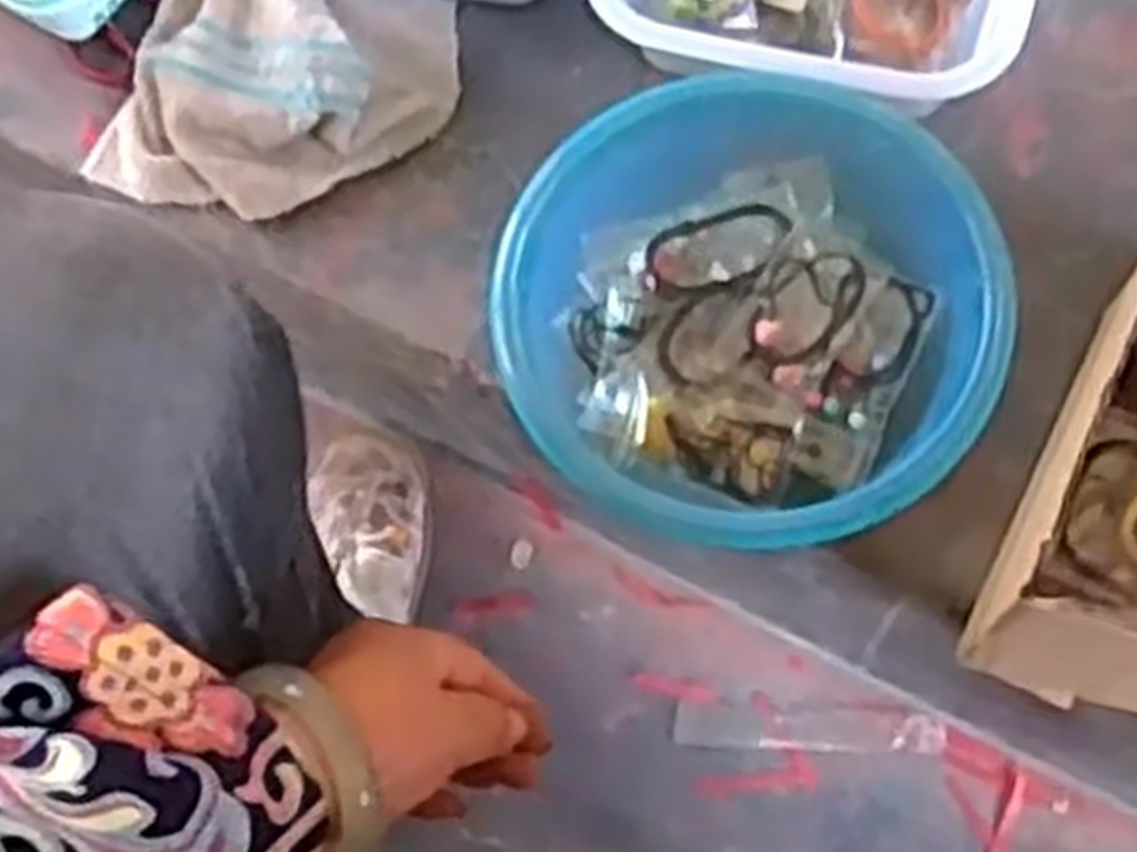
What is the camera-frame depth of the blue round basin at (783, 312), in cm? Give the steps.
Edges: (485, 312), (1018, 312)
Physical size across the view ~ 24.3 cm
Size in pixels = 1018 - 485 = 533 px
Focal length ~ 1560 px
Depth = focal length * physical size / size in pixels = 1560 * 24.3 / 533 = 71.1 cm
